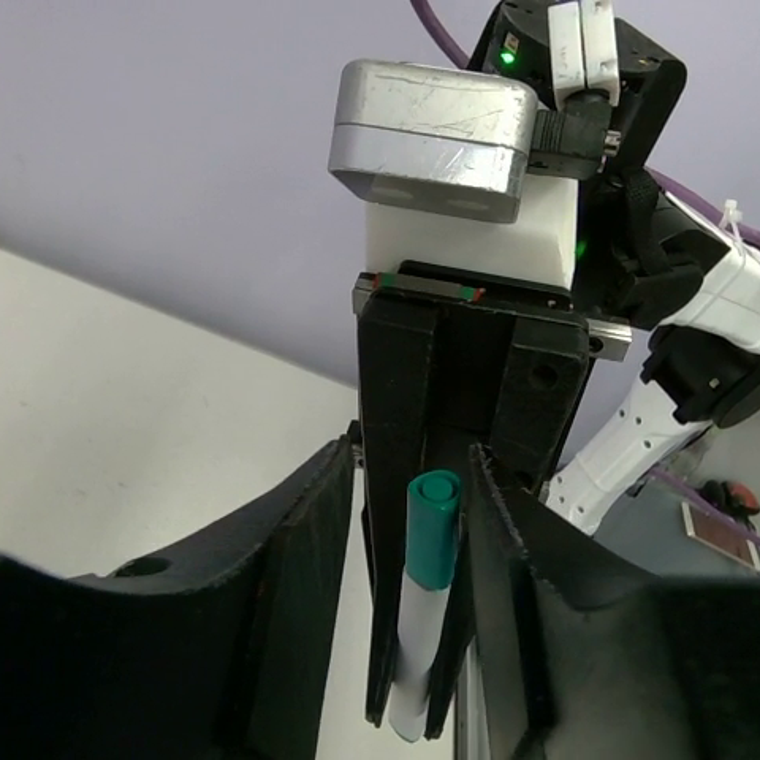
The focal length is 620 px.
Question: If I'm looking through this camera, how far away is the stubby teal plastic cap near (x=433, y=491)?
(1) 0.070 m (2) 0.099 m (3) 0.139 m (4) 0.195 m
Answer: (3) 0.139 m

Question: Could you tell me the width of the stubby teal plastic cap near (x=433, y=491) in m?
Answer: 0.011 m

